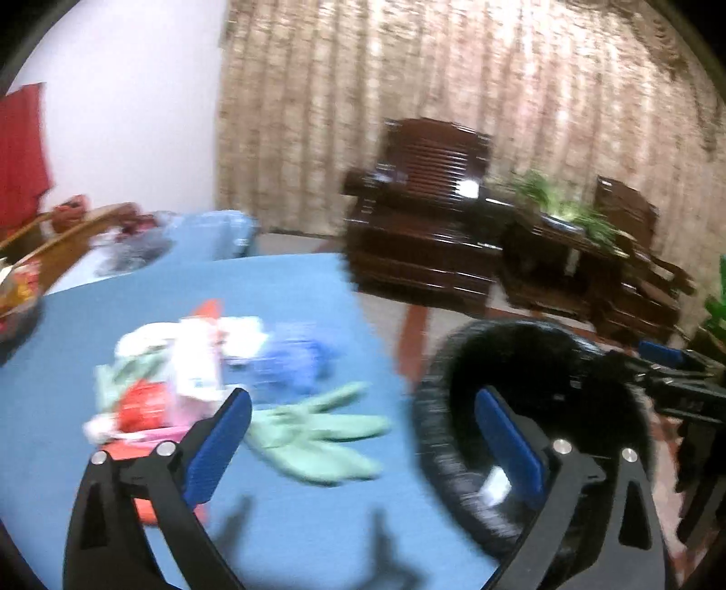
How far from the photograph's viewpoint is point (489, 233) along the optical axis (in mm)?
1191

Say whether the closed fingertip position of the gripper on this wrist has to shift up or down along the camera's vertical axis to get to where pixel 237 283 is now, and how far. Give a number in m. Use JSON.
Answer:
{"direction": "up", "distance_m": 0.079}

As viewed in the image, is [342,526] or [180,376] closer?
[342,526]

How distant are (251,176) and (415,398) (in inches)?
94.35

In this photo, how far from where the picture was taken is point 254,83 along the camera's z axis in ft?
5.315

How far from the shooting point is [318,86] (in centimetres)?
161.0

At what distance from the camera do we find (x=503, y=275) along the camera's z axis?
1.629 metres

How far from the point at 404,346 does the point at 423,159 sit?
1.230 meters

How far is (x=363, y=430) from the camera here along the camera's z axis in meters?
0.234

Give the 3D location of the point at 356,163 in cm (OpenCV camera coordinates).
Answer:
(-4.7, -109.2, 189.0)

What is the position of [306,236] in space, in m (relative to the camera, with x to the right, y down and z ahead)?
(-0.459, -0.587, 2.191)

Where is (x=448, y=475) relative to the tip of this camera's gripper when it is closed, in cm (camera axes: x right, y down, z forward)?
(6.7, 9.6, 5.1)

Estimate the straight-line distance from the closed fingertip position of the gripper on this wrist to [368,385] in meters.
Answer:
0.176

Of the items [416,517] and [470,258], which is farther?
[470,258]

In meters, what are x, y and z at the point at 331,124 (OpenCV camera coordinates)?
(-0.240, -1.394, 1.767)

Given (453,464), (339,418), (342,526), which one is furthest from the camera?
(339,418)

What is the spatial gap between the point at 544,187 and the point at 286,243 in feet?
6.070

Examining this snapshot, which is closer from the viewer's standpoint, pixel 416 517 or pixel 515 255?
pixel 416 517

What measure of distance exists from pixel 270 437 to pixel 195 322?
0.484 ft

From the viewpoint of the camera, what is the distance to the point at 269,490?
18.5 centimetres

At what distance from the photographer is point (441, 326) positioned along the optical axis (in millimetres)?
1253

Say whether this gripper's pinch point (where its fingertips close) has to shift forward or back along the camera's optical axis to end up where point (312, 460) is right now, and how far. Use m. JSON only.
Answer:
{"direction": "forward", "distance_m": 0.070}

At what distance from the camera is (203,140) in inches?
69.88

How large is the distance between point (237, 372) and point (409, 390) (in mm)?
196

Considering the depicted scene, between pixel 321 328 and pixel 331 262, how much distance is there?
0.654 ft

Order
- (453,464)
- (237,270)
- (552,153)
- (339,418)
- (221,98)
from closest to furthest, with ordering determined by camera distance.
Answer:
(453,464), (339,418), (237,270), (552,153), (221,98)

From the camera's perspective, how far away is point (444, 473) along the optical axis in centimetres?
18.5
